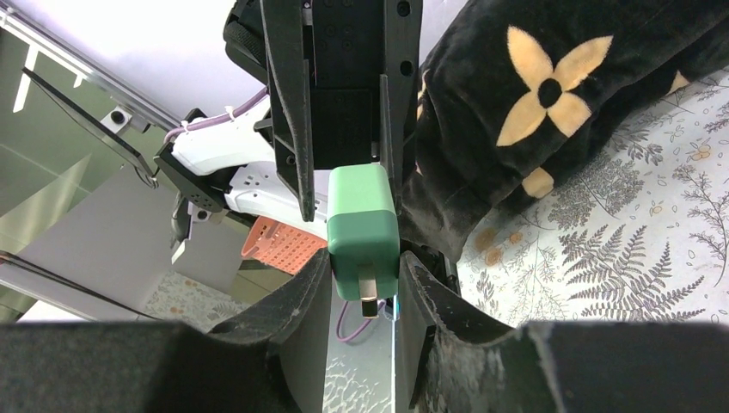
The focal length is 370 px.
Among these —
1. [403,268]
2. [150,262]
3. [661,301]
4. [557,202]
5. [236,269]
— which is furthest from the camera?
[236,269]

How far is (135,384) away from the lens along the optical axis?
0.099 feet

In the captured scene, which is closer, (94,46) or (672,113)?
(672,113)

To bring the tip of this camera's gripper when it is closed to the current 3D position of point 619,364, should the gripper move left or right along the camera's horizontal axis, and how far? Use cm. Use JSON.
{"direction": "right", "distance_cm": 2.2}

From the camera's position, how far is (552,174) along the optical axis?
0.448m

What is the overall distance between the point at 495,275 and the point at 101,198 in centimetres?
238.0

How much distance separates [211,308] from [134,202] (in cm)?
78.6

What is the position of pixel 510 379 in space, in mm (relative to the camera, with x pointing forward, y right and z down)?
(37, 14, 17)

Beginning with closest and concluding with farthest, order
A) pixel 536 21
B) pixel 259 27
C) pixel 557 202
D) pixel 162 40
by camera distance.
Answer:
pixel 259 27 < pixel 536 21 < pixel 557 202 < pixel 162 40

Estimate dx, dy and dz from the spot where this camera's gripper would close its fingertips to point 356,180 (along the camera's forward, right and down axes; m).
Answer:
(0.005, -0.004, -0.031)

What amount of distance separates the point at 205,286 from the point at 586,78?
7.876 feet

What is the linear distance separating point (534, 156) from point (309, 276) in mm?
377

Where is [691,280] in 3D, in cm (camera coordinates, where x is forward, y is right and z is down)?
(30.0, 26.4, 5.7)

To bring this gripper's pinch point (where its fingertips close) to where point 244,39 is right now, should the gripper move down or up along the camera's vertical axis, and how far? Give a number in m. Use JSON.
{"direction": "up", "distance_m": 0.148}

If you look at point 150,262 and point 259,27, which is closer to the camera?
point 259,27

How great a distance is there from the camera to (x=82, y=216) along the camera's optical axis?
2.044m

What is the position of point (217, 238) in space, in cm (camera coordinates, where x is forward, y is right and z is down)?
(266.2, -108.4, 20.0)

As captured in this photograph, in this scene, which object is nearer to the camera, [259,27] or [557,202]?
[259,27]

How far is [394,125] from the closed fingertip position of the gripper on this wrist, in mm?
74

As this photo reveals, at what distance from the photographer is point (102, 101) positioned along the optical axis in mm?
769

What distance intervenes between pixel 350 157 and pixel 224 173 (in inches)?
12.89

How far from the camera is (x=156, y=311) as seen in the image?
6.840ft

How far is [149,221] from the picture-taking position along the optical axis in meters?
2.225

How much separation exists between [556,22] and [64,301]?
2285 mm

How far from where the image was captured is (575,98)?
15.23 inches

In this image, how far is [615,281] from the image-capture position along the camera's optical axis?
350 millimetres

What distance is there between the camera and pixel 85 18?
0.671 m
